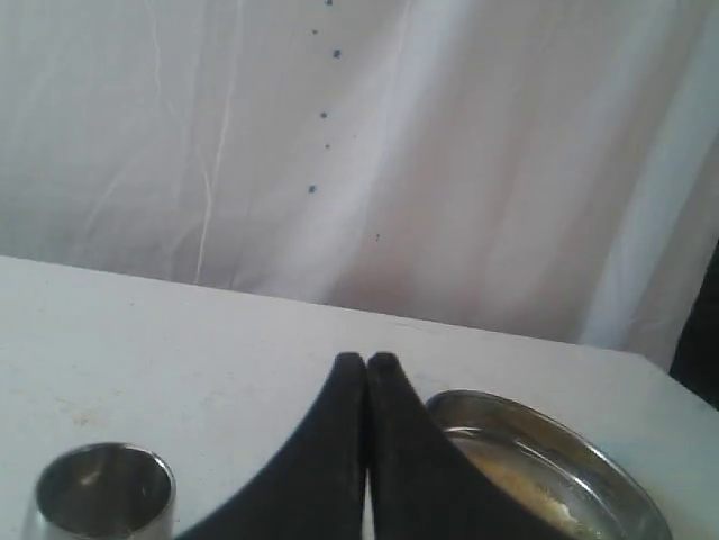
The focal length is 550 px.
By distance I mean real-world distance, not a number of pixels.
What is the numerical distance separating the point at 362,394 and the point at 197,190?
0.707 metres

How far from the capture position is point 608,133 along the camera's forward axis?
2.808 feet

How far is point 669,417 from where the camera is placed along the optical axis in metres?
0.759

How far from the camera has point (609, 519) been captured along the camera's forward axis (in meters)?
0.483

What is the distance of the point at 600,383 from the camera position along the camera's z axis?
805 mm

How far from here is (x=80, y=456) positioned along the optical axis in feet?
0.967

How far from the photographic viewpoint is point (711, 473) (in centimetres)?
64.2

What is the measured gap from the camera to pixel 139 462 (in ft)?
1.013

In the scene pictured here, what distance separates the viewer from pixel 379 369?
0.105 m

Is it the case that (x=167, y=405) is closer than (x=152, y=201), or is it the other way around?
(x=167, y=405)

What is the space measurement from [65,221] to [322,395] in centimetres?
74.6

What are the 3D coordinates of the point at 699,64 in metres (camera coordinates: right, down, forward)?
(0.518, -0.274, 0.847)

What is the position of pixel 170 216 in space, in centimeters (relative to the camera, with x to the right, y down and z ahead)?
(-25.8, -4.0, 76.3)

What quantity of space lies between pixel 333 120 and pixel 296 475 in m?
0.723

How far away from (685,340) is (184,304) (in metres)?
0.902

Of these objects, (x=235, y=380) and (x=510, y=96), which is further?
(x=510, y=96)

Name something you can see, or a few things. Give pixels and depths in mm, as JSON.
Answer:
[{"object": "small steel cup", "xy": [105, 493], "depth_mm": 306}, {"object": "sieve", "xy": [551, 461], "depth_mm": 538}]

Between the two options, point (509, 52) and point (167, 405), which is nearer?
point (167, 405)
